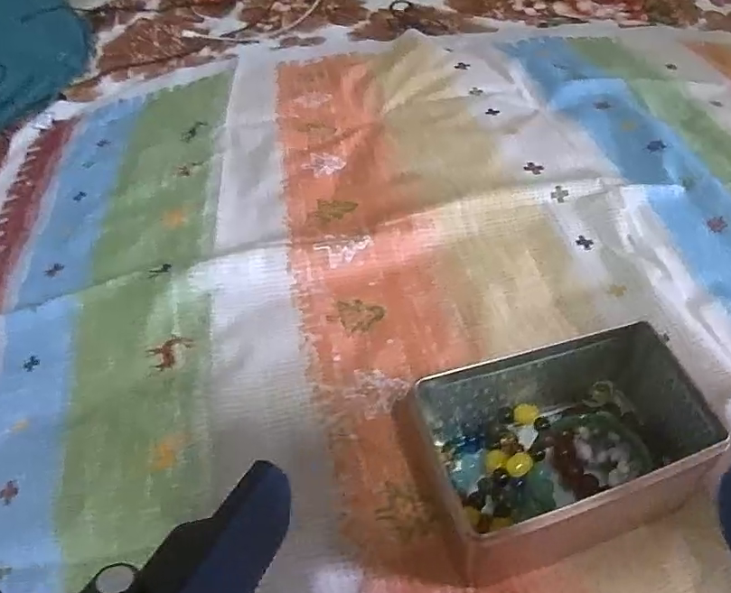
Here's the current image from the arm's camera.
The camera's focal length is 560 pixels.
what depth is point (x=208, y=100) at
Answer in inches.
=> Roughly 25.5 inches from the viewpoint.
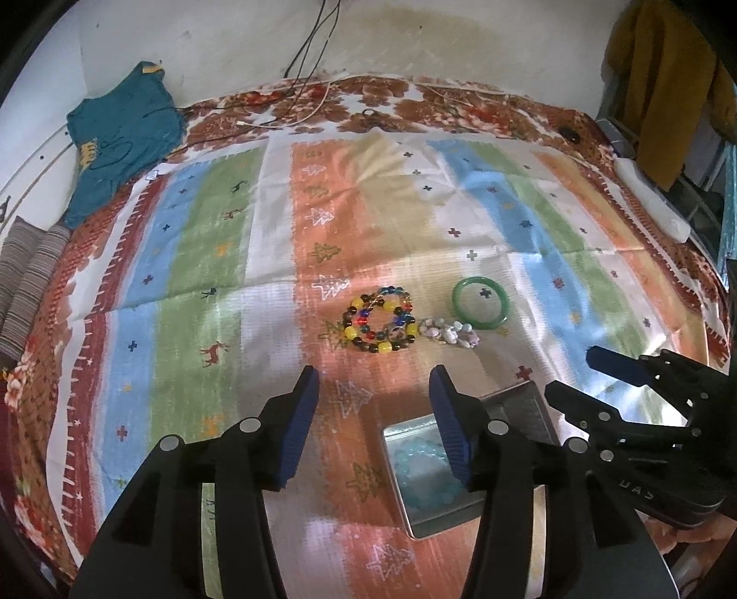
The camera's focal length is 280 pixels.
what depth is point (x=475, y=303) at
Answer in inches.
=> Roughly 13.1 inches from the viewpoint.
